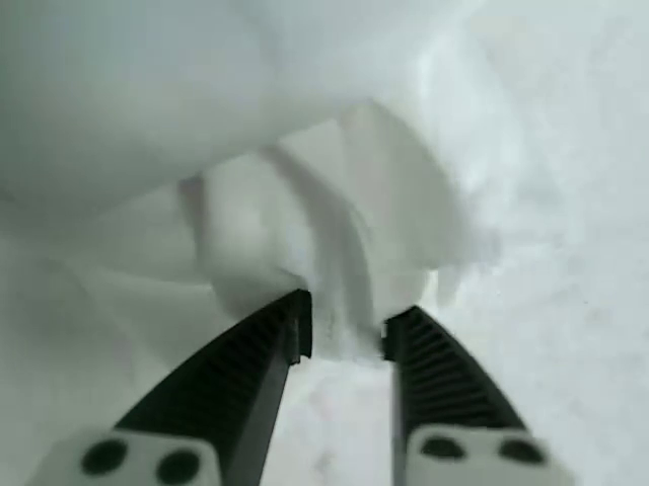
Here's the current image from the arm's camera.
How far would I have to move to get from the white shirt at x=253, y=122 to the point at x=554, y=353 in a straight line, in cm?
11.5 cm

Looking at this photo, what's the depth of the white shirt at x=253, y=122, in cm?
11.9 cm

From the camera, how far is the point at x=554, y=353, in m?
0.145 m

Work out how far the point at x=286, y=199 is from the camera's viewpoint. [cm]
12.5 cm

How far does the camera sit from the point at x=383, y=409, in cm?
16.2 cm

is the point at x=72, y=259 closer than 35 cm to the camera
Yes

